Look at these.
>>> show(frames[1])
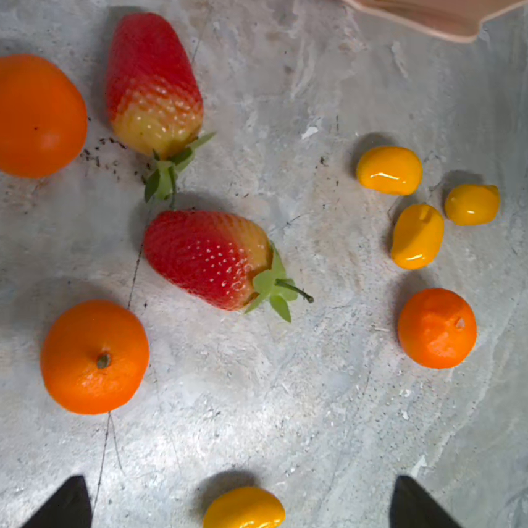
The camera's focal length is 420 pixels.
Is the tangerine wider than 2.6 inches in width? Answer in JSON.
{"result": false}
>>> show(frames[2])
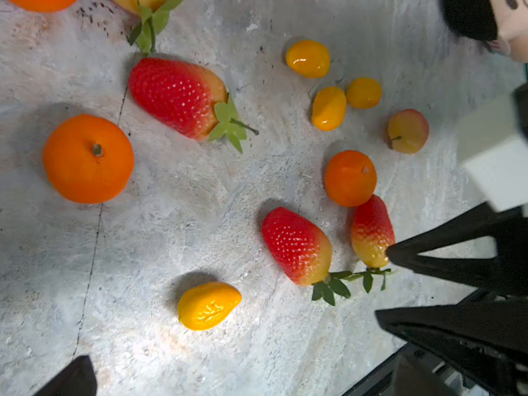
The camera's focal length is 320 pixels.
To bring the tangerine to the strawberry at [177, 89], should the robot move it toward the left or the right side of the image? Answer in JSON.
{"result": "right"}
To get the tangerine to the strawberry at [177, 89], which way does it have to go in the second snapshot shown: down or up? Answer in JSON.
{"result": "up"}
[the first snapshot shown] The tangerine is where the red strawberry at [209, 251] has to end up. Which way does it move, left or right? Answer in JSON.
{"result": "left"}
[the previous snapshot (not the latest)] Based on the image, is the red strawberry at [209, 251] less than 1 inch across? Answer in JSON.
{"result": false}
